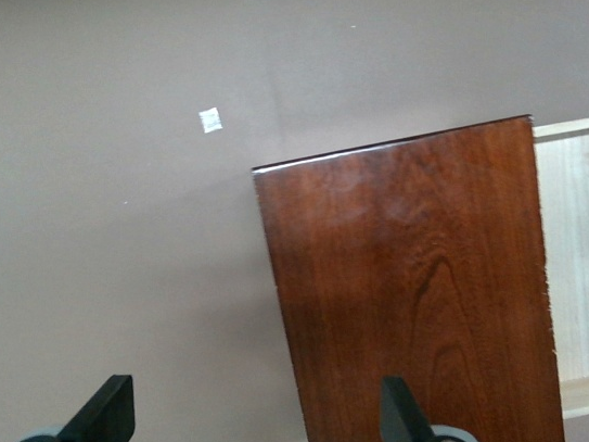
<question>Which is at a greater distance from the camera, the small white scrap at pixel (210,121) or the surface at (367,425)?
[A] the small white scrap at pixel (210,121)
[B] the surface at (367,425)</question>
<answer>[A] the small white scrap at pixel (210,121)</answer>
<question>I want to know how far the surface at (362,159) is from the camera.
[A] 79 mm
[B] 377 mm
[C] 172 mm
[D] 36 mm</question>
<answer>[B] 377 mm</answer>
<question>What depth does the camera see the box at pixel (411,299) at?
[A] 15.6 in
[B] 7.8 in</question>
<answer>[A] 15.6 in</answer>
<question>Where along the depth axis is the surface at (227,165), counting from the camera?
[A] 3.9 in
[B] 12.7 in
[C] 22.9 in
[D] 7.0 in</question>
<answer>[C] 22.9 in</answer>
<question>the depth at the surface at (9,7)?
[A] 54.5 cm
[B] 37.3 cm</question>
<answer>[A] 54.5 cm</answer>
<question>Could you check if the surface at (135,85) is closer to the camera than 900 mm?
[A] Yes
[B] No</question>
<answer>[A] Yes</answer>
